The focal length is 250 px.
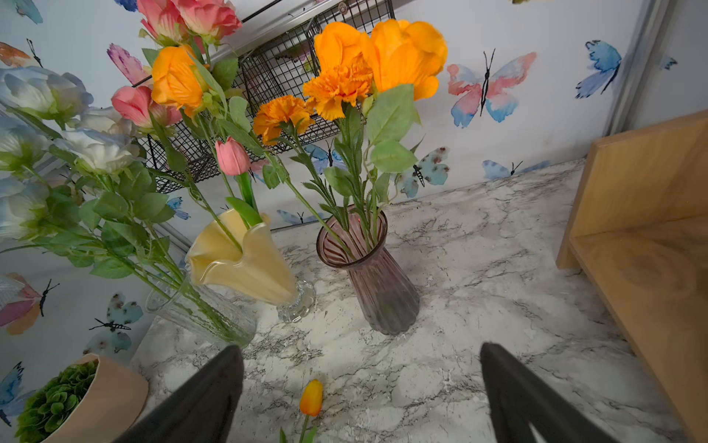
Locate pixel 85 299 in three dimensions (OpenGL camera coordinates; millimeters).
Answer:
(-676, -185, -617)

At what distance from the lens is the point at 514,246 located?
1.486 feet

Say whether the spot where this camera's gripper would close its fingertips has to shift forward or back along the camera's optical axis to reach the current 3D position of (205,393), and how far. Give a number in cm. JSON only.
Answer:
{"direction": "back", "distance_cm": 2.0}

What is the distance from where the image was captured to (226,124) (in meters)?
0.293

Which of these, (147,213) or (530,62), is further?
(530,62)

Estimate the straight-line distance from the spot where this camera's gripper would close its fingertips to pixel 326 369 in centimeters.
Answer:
39.4

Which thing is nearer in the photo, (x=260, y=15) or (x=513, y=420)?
(x=513, y=420)

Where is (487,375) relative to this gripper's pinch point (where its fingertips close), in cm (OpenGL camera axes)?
(5.0, -0.6, -0.1)

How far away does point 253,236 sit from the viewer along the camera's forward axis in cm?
37.4

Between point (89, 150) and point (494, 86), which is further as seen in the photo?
point (494, 86)

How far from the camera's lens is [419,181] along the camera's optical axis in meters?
0.594

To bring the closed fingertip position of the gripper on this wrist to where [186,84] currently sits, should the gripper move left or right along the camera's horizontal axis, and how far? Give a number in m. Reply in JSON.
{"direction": "left", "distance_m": 0.195}

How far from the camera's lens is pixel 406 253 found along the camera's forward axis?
20.74 inches

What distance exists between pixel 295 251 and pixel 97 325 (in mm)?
528

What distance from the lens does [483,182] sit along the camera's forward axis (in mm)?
571

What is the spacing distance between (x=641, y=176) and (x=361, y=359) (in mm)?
434

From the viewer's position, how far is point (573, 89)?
456mm

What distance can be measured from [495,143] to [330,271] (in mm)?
440

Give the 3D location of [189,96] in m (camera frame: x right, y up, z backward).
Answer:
(-0.195, 0.134, -0.289)

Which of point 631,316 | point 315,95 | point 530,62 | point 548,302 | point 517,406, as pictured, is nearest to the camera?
point 517,406

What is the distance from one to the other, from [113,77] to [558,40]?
2.699 ft

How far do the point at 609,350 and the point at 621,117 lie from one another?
408 mm

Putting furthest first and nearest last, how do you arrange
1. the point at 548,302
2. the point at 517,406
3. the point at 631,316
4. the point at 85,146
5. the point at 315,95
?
the point at 548,302 → the point at 85,146 → the point at 631,316 → the point at 315,95 → the point at 517,406

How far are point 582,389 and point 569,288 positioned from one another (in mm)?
130

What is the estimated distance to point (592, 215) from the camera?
1.039 ft

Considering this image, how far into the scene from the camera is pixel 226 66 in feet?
1.068

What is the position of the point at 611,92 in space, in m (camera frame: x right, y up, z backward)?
(0.475, 0.220, -0.459)
